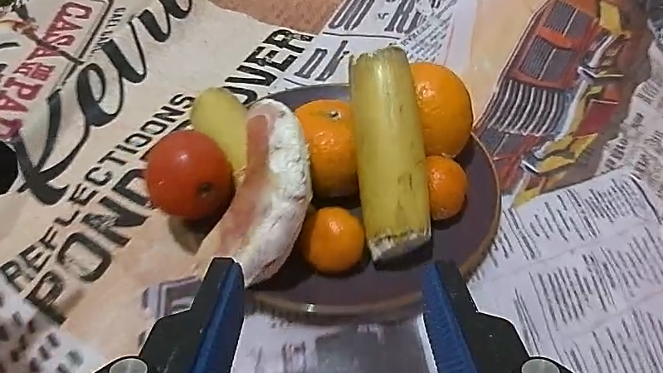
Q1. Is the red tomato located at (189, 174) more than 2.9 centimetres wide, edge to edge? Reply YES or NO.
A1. YES.

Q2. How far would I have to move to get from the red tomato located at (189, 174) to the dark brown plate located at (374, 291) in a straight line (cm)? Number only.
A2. 11.4

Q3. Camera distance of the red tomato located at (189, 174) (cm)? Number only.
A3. 26.5

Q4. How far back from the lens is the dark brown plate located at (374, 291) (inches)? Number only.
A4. 10.1

